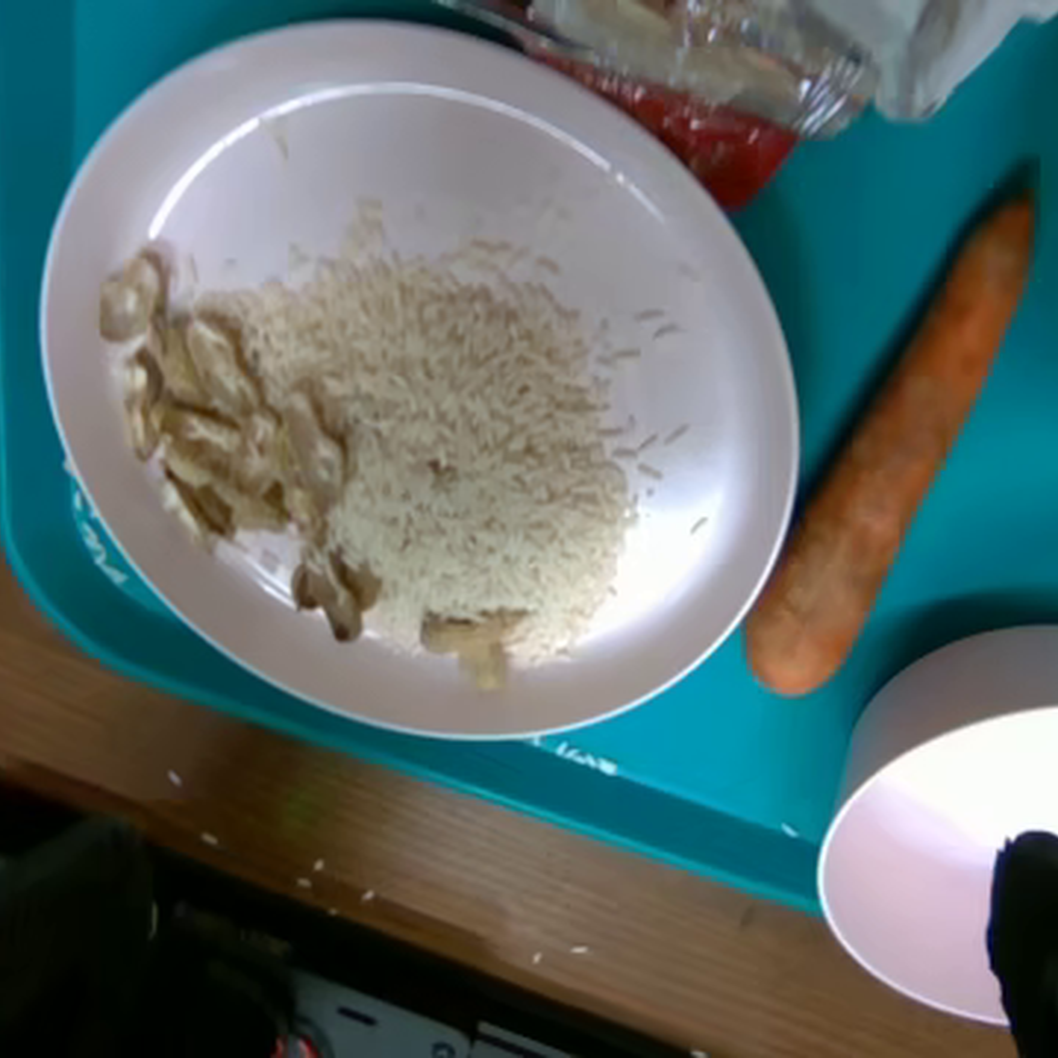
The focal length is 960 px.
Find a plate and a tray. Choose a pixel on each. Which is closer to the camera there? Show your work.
Plate: pixel (330, 116), depth: about 20.8 cm
Tray: pixel (1056, 539), depth: about 23.8 cm
Compare the depths: 20.8 < 23.8
Answer: plate
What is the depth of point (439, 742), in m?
0.303
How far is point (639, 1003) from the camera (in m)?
0.375
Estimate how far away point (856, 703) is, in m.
0.276
